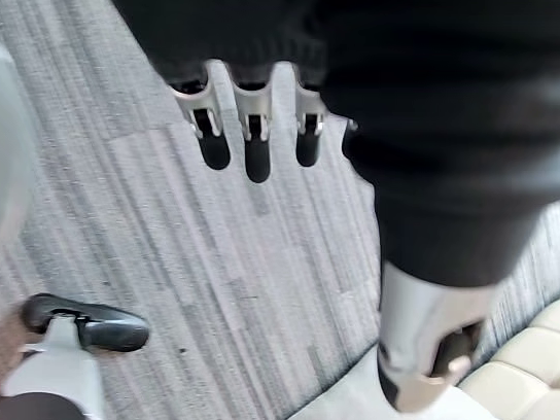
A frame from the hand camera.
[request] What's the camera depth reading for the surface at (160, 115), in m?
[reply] Around 0.582 meters
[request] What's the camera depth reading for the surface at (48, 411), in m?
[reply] Around 0.278 meters
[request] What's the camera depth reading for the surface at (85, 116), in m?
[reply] Around 0.538 meters
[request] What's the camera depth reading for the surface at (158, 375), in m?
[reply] Around 0.583 meters
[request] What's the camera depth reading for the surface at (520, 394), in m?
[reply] Around 0.723 meters
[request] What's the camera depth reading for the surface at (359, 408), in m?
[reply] Around 0.626 meters
